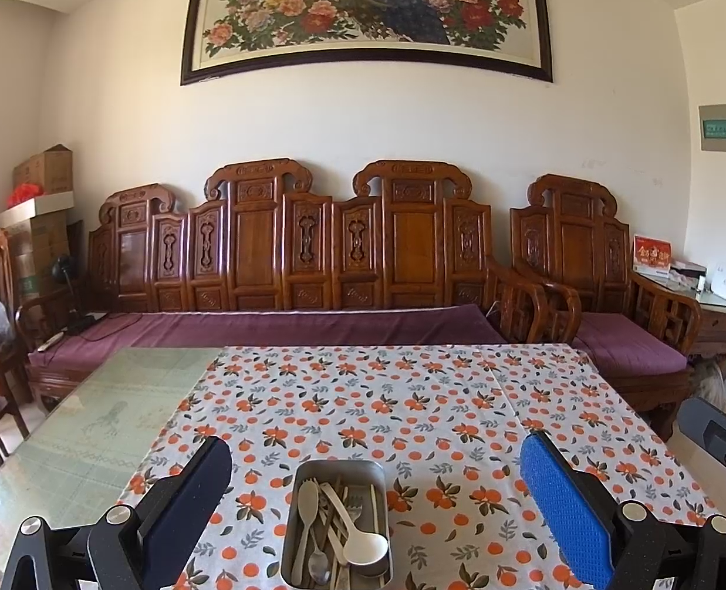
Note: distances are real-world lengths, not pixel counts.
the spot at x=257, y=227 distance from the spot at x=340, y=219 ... 37.7 centimetres
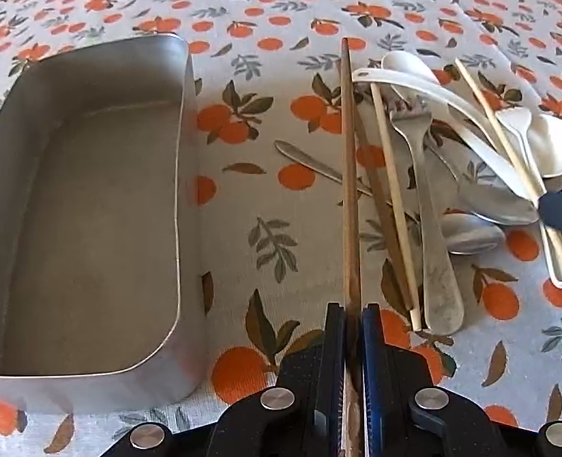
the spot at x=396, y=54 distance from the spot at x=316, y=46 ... 7.6 centimetres
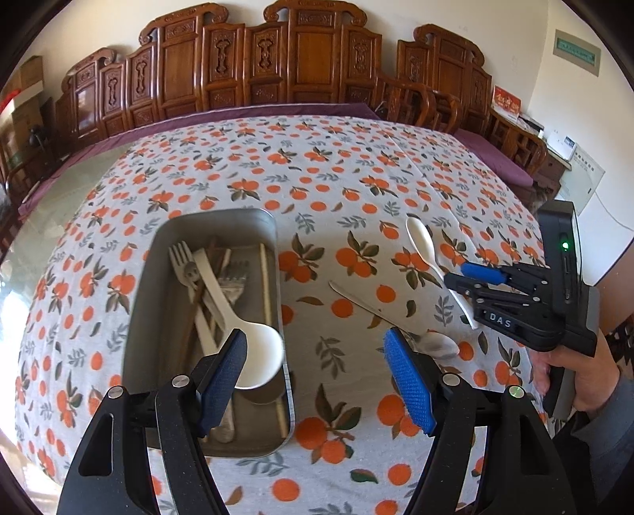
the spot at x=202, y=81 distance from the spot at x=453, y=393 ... 142.2 centimetres
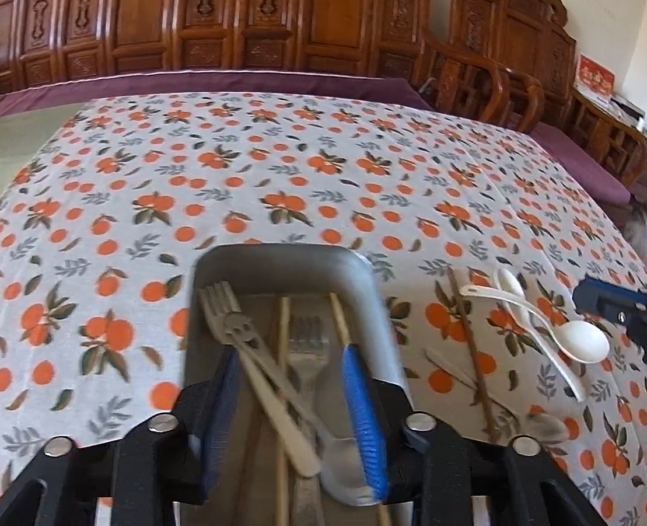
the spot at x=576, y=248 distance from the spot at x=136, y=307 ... 54.5 centimetres
